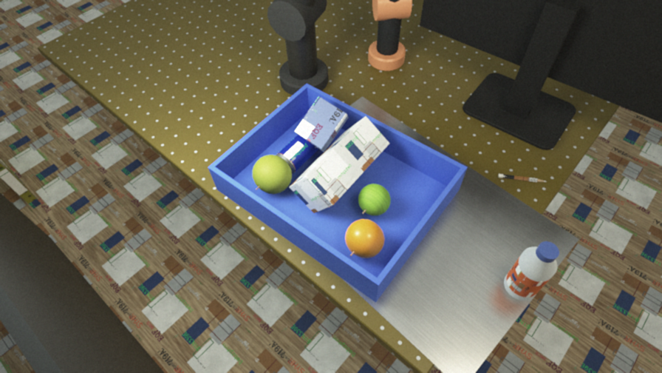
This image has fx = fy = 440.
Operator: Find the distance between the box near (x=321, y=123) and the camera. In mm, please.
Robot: 889 mm
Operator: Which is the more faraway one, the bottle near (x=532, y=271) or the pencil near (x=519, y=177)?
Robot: the pencil
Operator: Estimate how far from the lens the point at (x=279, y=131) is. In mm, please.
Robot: 976 mm
